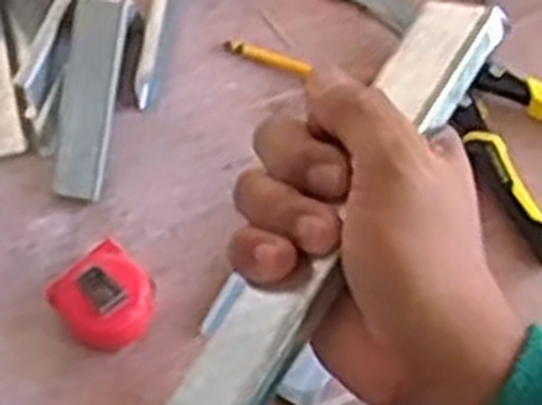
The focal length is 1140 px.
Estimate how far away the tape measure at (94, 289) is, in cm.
79.7
